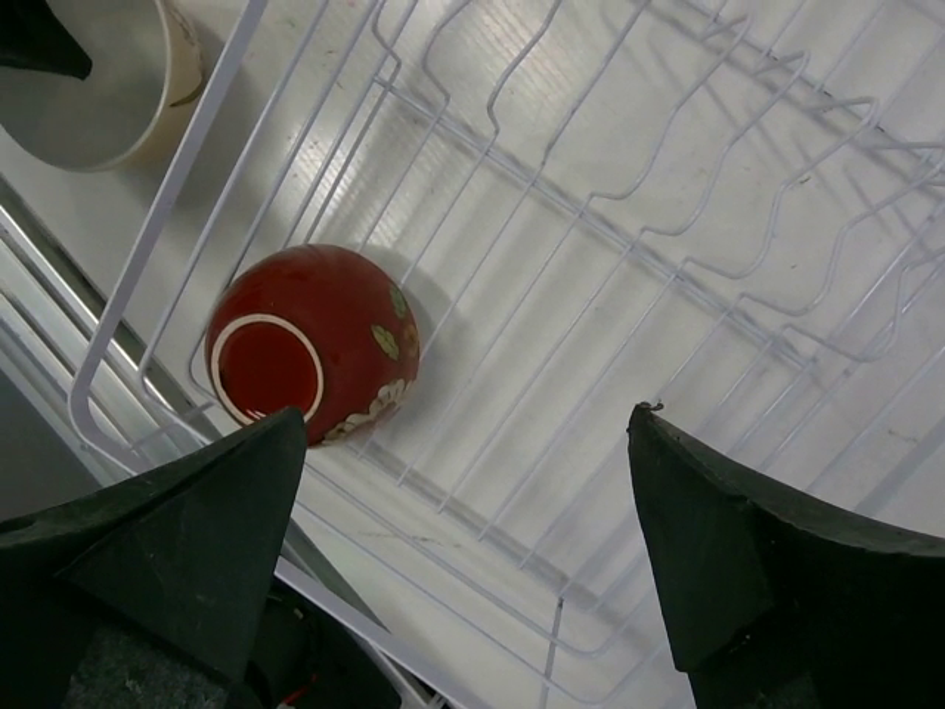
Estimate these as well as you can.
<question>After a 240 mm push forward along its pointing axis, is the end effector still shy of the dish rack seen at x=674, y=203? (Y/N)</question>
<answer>N</answer>
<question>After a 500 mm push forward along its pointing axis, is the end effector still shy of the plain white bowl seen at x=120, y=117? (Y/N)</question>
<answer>N</answer>
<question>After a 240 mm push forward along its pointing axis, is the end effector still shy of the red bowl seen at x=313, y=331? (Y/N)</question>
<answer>N</answer>
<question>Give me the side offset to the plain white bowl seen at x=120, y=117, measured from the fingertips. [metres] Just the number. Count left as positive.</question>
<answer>+0.211</answer>
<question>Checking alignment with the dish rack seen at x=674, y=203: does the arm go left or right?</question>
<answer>right</answer>
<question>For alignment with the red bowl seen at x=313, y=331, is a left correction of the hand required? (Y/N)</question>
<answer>Y</answer>
